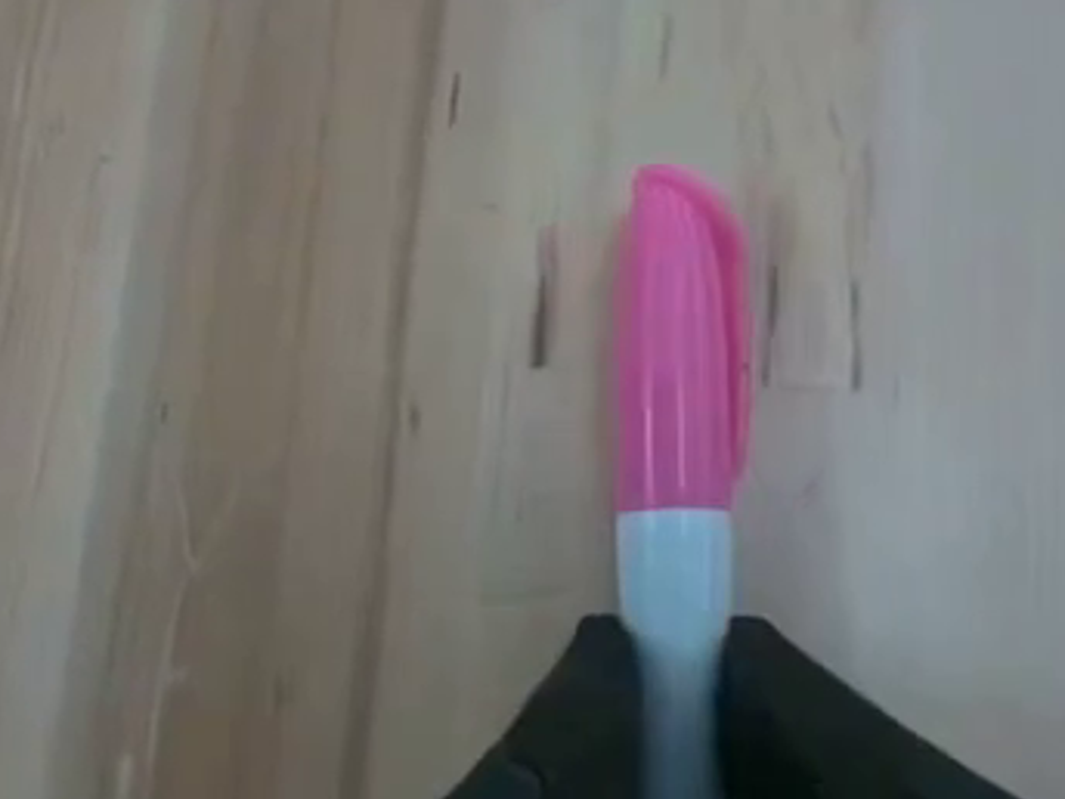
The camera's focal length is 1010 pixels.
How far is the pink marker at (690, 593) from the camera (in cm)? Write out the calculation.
Physical span ≈ 1.1 cm
Endpoints: (620, 593), (732, 593)
Span in the image = 732 - 620 = 112 px
Depth = focal length * physical span / span in the image = 1010 * 1.1 / 112 = 9.9 cm
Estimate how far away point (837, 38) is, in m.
0.12
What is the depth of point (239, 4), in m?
0.12
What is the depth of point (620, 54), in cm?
11.8
